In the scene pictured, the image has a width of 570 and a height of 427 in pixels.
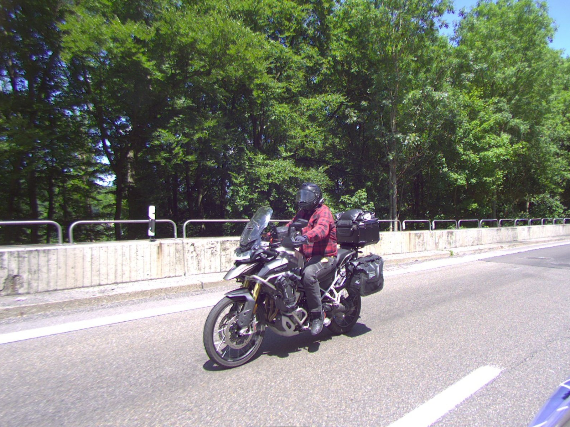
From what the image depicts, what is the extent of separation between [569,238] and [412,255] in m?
15.7

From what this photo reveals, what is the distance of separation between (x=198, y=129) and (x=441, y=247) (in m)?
9.76

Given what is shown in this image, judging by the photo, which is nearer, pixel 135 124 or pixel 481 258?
pixel 481 258

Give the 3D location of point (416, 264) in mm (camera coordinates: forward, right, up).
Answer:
(10194, 3801, -1422)

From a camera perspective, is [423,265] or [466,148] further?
[466,148]

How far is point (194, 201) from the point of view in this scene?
77.9ft

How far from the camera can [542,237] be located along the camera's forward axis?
1973 cm

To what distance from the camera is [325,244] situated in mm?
4106

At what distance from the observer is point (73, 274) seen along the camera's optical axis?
595 cm

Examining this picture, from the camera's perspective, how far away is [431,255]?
11743 mm

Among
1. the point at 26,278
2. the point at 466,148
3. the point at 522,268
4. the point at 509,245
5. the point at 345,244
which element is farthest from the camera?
the point at 466,148

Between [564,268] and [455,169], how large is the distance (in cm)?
1347

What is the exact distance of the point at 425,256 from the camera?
37.7ft

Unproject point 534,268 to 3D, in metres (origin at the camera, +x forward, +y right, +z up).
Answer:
(9.50, 6.72, -1.42)

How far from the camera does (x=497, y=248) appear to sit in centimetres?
1501

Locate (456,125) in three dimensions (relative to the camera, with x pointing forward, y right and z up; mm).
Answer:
(19884, 9703, 4821)

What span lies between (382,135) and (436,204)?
29.9 feet

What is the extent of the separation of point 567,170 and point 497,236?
20067 mm

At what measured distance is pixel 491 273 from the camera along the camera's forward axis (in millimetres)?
8750

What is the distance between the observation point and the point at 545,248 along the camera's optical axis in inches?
579

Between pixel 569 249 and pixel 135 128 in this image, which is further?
pixel 569 249

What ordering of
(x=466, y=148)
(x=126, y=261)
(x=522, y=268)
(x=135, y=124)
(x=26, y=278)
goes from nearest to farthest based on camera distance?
1. (x=26, y=278)
2. (x=126, y=261)
3. (x=522, y=268)
4. (x=135, y=124)
5. (x=466, y=148)

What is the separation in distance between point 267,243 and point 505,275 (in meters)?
7.36
